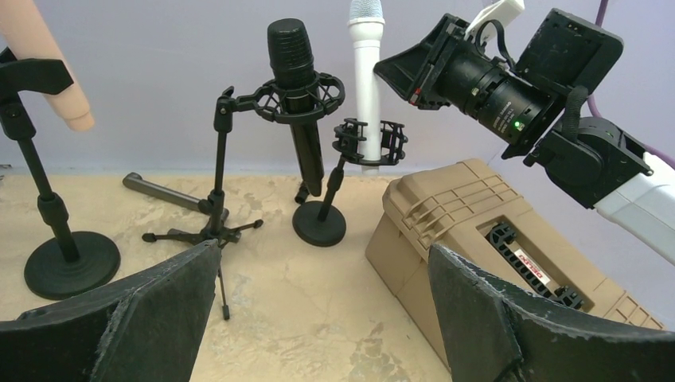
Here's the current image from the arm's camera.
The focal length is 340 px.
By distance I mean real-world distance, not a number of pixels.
How far from point (377, 359) is point (315, 282)? No need to be exact. Don't use digits. Sixteen centimetres.
What's the distance to point (377, 359) from the camera position? No need to be exact. Don't use digits. Fifty-four centimetres.
I'm checking: point (550, 106) further than 70 centimetres from the camera? Reply YES or NO. NO.
does the camera sit more than 87 centimetres from point (68, 137)
Reply YES or NO. NO.
Point (550, 106) is how far from point (420, 173)? No need to be exact. Don't use digits. Twenty-five centimetres.
